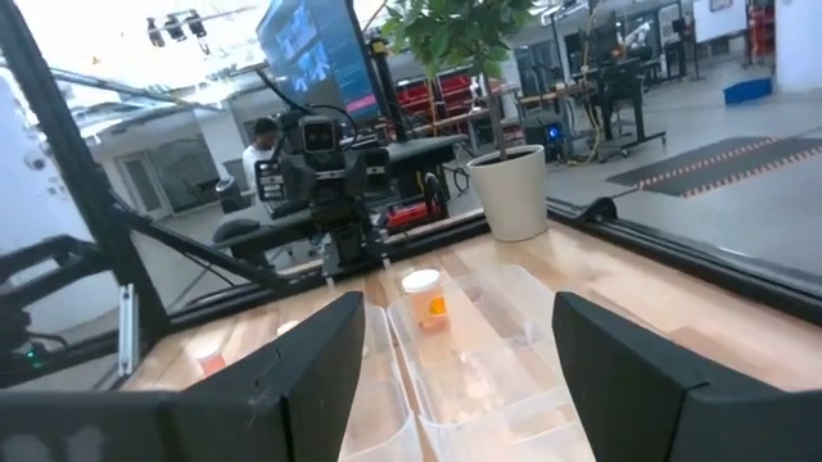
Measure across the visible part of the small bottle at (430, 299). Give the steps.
Physical size: about 4.1 cm
Endpoints: (411, 304), (444, 297)
Size in pixels = sqrt((444 - 411)^2 + (304 - 297)^2) = 34 px
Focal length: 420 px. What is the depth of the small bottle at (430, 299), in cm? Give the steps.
Distance from the camera = focal length * physical size / size in pixels = 420 * 4.1 / 34 = 50.6 cm
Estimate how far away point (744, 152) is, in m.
3.203
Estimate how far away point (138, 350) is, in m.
0.669
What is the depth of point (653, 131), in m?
4.450
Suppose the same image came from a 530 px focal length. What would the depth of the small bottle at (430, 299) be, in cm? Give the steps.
Distance from the camera = focal length * physical size / size in pixels = 530 * 4.1 / 34 = 63.9 cm
